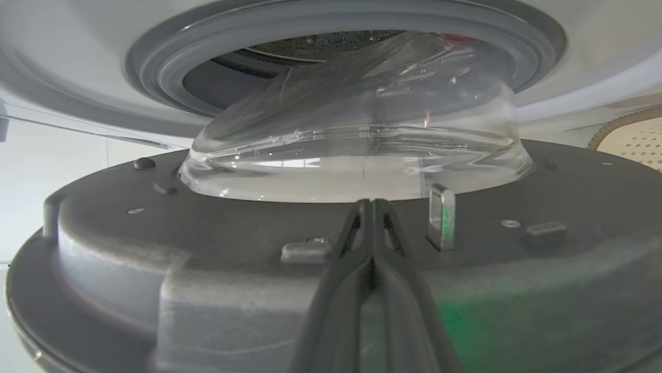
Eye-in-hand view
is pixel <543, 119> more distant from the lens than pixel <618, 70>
Yes
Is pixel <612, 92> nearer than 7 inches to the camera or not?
No
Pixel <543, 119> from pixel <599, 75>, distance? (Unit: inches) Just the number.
4.3
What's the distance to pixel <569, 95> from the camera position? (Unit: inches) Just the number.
11.0
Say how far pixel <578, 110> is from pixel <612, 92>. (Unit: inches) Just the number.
2.0
